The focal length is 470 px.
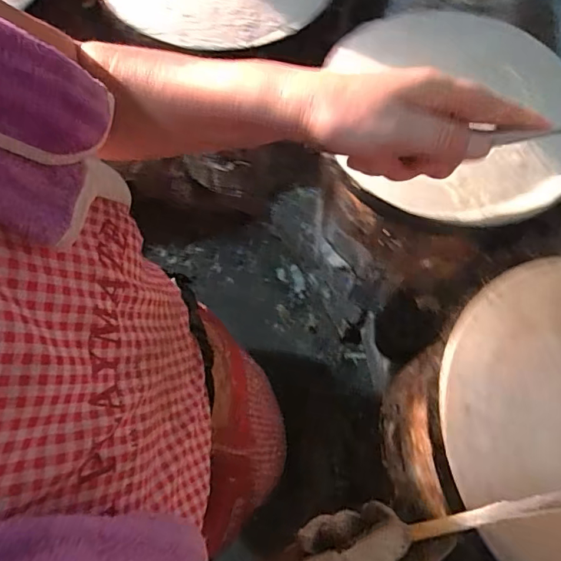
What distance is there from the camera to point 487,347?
542mm

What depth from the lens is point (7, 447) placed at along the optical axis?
0.700ft

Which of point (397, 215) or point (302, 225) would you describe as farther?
point (302, 225)

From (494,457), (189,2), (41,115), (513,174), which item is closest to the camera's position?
(41,115)

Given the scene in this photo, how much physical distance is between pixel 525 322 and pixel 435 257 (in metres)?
0.200

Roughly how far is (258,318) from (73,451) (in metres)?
1.243

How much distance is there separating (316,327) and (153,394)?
3.799 feet

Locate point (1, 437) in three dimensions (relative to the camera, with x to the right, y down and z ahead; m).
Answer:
(-0.117, 0.065, 0.210)

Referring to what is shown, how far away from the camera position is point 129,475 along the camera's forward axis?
0.904 feet

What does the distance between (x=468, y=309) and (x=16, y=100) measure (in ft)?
1.646

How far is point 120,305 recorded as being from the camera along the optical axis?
28.6cm

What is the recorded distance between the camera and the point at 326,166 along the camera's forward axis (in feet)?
2.190

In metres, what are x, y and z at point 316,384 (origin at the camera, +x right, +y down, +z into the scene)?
(0.108, 0.297, 1.394)

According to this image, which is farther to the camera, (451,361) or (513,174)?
(513,174)

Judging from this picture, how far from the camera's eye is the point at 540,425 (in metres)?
0.509

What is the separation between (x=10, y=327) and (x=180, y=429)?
163mm

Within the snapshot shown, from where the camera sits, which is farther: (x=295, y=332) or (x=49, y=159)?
(x=295, y=332)

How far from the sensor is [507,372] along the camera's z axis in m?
0.533

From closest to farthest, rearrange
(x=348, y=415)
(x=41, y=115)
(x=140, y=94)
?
(x=41, y=115) < (x=140, y=94) < (x=348, y=415)

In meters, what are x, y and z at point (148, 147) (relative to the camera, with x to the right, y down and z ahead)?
(-0.103, -0.106, 0.365)

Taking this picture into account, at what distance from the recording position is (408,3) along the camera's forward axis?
0.993 metres

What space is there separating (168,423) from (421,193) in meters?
0.431

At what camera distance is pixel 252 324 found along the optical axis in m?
1.481
